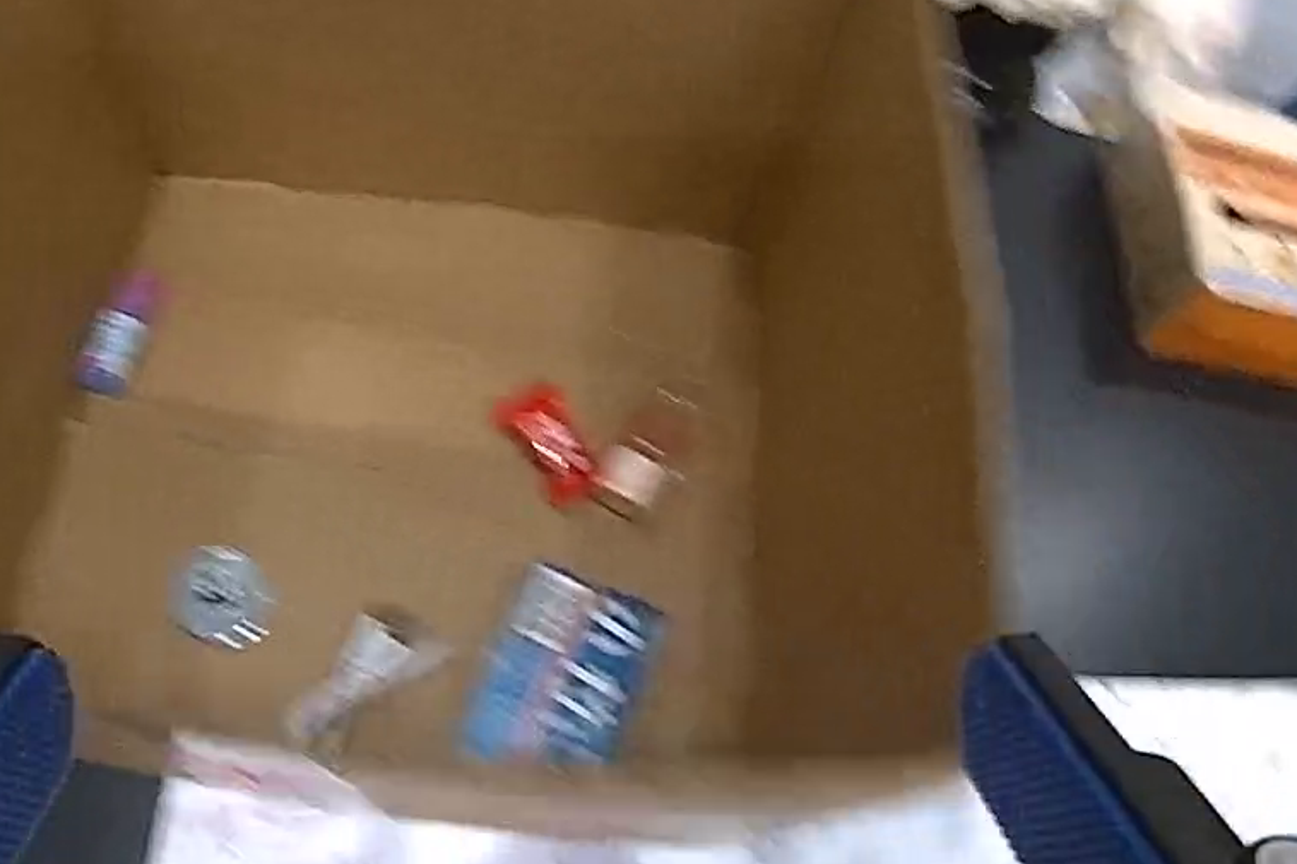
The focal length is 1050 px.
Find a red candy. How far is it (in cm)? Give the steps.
Position in the image: (536, 420)
Edge pixels: (520, 396), (585, 494)
Size in pixels = √((585 - 520)² + (494 - 396)²) = 118 px
True size ≈ 4.6 cm
Depth = focal length · true size / size in pixels = 1050 · 4.6 / 118 = 40.9 cm
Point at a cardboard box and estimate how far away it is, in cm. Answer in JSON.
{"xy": [440, 112], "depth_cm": 42.2}
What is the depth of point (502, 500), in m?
0.408
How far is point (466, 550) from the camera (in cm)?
39.7
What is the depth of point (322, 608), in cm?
38.1
